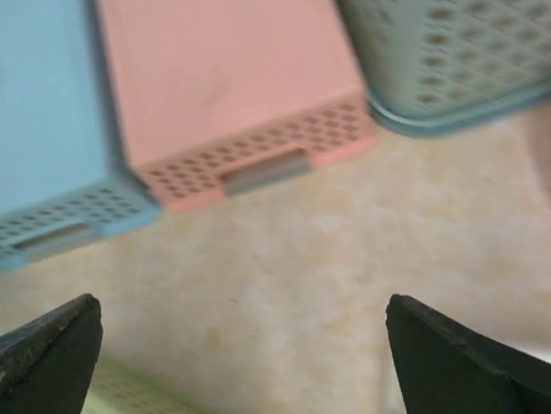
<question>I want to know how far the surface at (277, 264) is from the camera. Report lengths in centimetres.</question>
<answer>Around 41.8 centimetres.</answer>
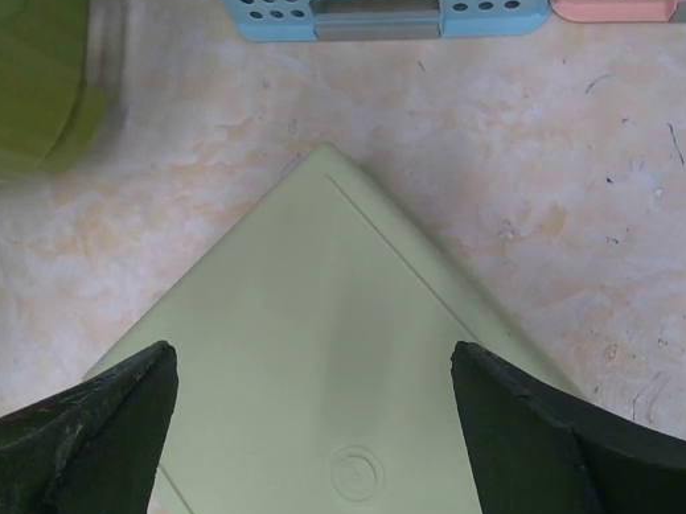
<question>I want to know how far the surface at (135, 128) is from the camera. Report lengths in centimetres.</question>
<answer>Around 38.3 centimetres.</answer>
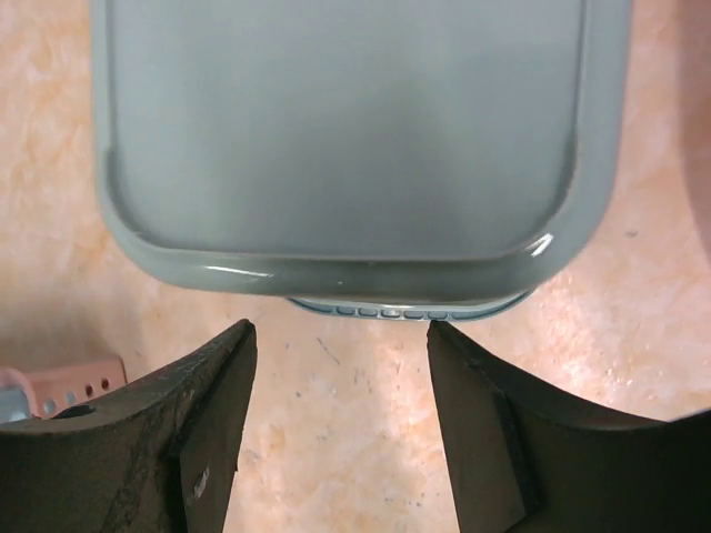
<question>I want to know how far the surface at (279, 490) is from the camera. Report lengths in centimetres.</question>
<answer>Around 31.3 centimetres.</answer>
